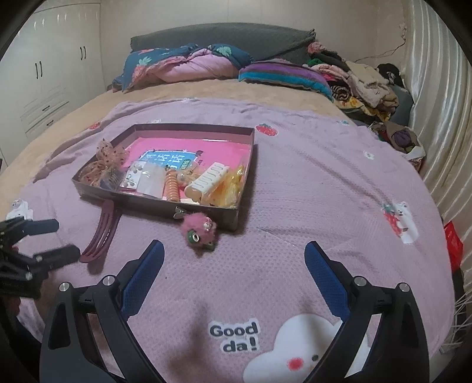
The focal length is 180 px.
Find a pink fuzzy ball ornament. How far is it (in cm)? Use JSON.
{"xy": [197, 228], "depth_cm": 18.4}
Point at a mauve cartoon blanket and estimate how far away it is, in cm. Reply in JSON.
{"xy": [241, 313], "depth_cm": 14.5}
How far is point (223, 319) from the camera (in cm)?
14.0
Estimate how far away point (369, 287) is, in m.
0.057
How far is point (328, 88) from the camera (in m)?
0.937
